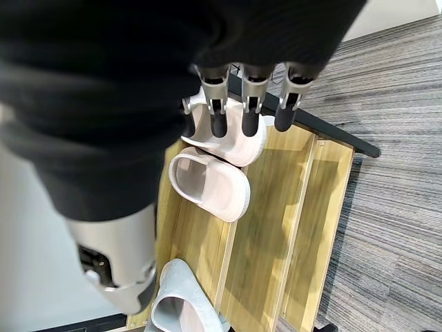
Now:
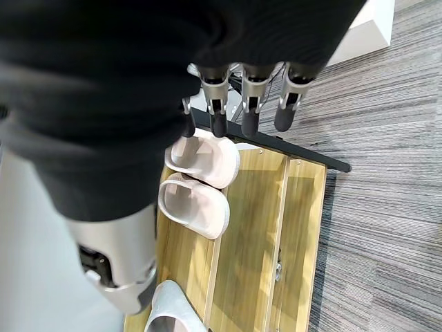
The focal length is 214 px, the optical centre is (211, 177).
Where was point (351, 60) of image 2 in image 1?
[392, 29]
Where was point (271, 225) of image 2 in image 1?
[289, 210]
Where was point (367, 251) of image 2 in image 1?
[388, 243]
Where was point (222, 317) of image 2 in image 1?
[229, 298]
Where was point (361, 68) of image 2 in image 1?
[404, 39]
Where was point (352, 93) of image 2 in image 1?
[390, 67]
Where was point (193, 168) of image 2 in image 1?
[209, 142]
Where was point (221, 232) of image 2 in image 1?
[239, 215]
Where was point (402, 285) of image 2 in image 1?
[425, 281]
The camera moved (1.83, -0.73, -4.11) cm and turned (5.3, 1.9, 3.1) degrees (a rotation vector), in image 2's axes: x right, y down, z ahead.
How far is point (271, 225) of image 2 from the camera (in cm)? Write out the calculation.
Match in image 1: (289, 210)
Lens distortion: small
With the camera's turn undone = (289, 210) rotated by (-5.3, -1.9, -3.1) degrees = (285, 226)
Disparity in x = 285 − 271 = 14 px
Pixels from centre = 285 − 211 = 74 px
Depth = (focal length × move right − pixels from centre × move ahead) ÷ disparity = (214 × 1.83 − 74 × (-4.11)) ÷ 14 = (391.62 − (-304.14)) ÷ 14 = 695.76 ÷ 14 = 49.7 cm
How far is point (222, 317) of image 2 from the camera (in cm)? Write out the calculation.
Match in image 1: (229, 298)
Lens distortion: small
With the camera's turn undone = (229, 298) rotated by (-5.3, -1.9, -3.1) degrees = (230, 324)
Disparity in x = 230 − 222 = 8 px, too small to triangulate
Estimated depth ≈ 58.6 cm
